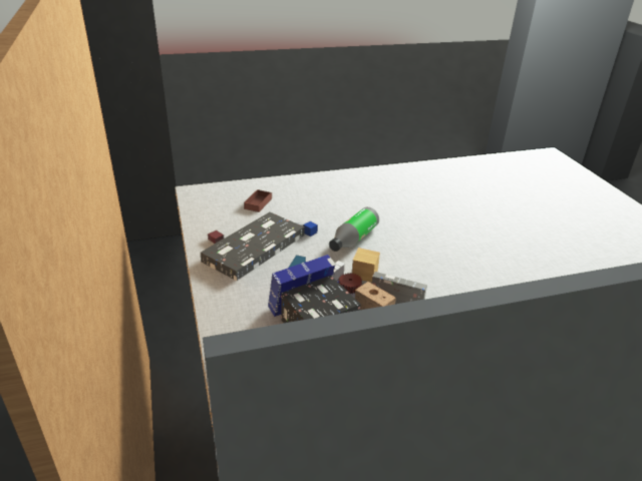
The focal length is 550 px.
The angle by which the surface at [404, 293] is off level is 90 deg.
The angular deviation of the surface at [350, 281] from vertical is 89 deg.
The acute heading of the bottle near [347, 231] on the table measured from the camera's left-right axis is 55 deg.
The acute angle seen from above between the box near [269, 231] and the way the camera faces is 36 deg.
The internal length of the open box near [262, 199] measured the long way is 76 millimeters.
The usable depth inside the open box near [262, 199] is 18 millimeters.
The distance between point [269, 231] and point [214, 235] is 132 millimeters.
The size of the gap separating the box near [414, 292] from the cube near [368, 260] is 32 millimeters.
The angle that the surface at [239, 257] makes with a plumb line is 90 deg.
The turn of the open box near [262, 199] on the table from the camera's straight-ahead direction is 19 deg.
